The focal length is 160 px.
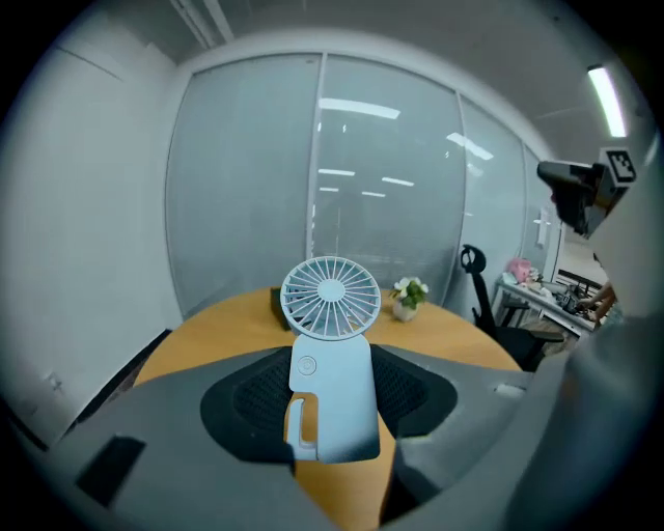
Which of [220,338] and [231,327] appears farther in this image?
[231,327]

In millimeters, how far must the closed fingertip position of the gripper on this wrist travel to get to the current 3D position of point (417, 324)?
495

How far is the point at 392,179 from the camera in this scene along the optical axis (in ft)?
2.874

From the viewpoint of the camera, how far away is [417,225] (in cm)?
95.9

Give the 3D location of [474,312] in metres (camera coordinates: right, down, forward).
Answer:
(1.006, 0.323, 0.858)

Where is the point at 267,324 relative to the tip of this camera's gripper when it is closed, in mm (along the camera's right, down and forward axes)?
(-199, 117, 323)

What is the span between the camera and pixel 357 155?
826 millimetres

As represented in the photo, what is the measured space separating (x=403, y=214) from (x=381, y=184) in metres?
0.237

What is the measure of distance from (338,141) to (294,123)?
299mm

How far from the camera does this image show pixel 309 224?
2.979 feet

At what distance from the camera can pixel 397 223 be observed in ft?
3.113

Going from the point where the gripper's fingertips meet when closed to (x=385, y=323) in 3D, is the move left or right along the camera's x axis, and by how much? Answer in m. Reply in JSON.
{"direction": "right", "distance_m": 0.170}

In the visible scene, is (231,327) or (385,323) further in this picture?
(385,323)

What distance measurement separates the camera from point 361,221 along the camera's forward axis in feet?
3.065

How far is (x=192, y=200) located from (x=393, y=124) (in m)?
1.426

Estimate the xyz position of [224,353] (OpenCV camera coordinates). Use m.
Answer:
(-0.248, 0.201, 0.297)

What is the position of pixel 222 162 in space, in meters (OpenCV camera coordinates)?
(-0.690, -0.664, 0.770)

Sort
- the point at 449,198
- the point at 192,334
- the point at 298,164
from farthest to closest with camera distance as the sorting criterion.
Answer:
the point at 449,198 > the point at 298,164 > the point at 192,334

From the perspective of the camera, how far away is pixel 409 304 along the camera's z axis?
0.462 metres

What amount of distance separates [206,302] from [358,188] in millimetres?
1351

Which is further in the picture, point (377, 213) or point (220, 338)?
point (377, 213)

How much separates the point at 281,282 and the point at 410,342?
82.6 centimetres

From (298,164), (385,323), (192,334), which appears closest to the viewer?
(192,334)

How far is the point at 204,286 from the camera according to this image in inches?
38.47

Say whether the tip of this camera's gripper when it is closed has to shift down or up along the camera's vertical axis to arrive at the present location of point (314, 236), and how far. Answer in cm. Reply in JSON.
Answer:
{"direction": "up", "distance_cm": 23.5}

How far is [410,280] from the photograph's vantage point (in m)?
0.501

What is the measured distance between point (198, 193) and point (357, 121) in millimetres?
1122
